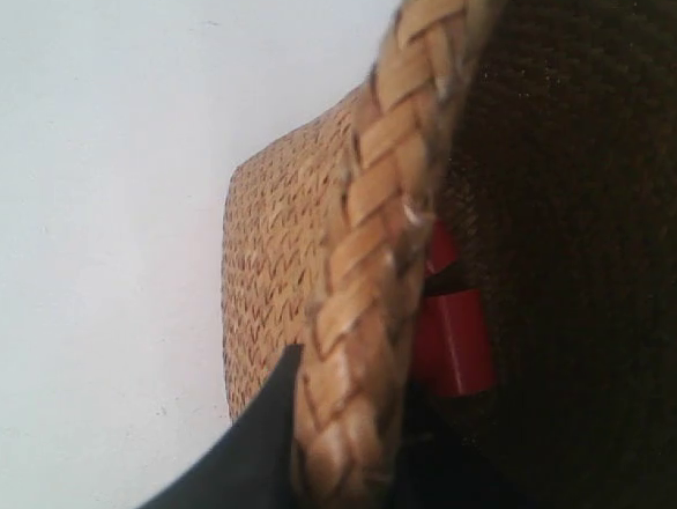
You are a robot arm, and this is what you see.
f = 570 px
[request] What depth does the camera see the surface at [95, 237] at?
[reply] Estimated at 285 millimeters.
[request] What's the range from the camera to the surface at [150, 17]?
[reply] 309 millimeters from the camera.
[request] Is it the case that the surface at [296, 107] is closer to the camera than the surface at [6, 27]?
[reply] No
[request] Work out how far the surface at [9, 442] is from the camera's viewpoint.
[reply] That's 261 millimeters.
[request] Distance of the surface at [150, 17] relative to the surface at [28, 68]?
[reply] Approximately 69 millimeters.
